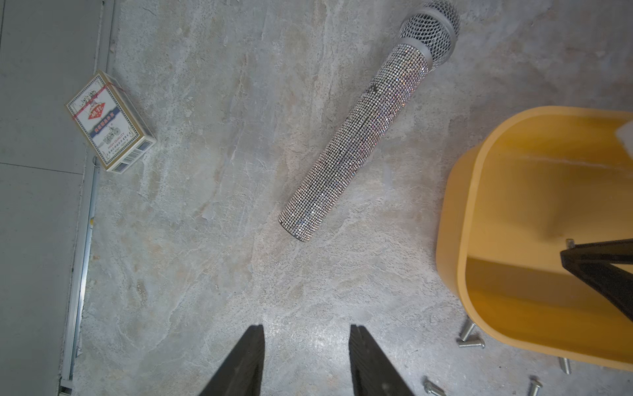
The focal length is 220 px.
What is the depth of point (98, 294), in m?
0.266
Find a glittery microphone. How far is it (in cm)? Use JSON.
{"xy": [429, 30], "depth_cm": 17.8}
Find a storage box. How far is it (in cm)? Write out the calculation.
Location: (115, 129)
Edge pixels: (86, 137), (133, 106)
Size in the image = √((133 - 86)² + (137 - 106)²) = 56 px
True size ≈ 6.1 cm
Depth = focal length × true size / size in the image = 220 × 6.1 / 56 = 24.0 cm
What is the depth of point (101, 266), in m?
0.265
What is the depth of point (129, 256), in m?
0.261
